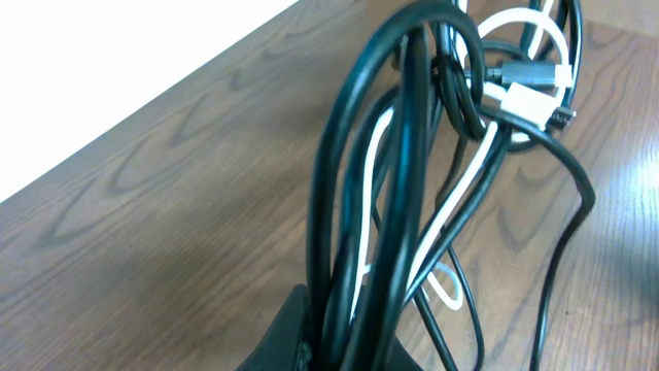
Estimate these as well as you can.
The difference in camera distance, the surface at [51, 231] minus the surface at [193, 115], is -112 mm.
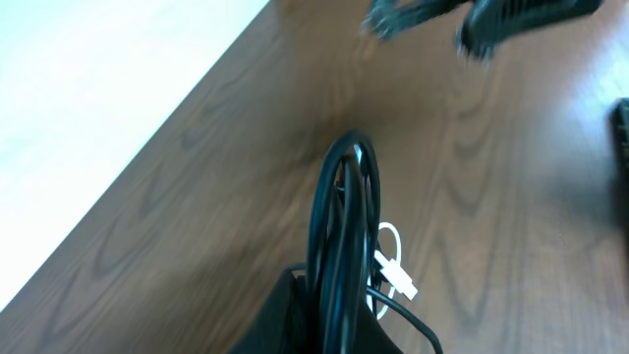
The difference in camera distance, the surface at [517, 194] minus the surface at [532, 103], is -89 mm.
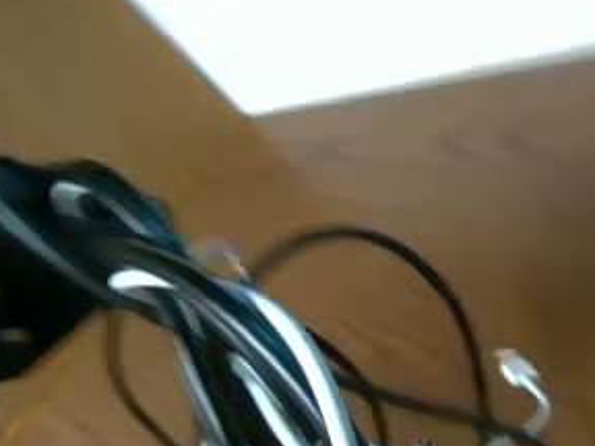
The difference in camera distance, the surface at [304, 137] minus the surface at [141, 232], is 716 mm.
